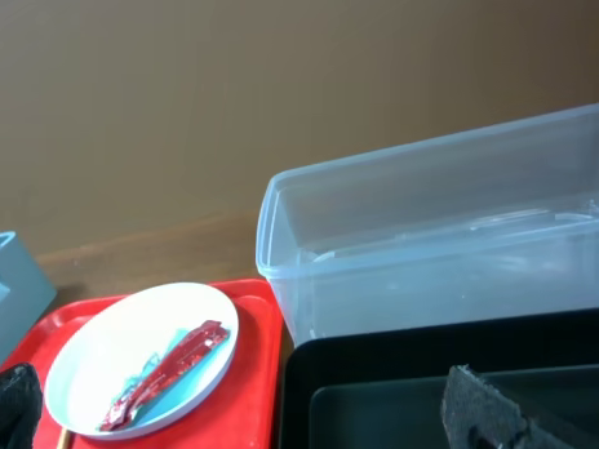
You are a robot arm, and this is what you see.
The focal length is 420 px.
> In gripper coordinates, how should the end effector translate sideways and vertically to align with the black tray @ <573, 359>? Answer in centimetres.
Right by 21.7 cm, then down by 11.9 cm
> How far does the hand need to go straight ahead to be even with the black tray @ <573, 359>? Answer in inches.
5.6 in
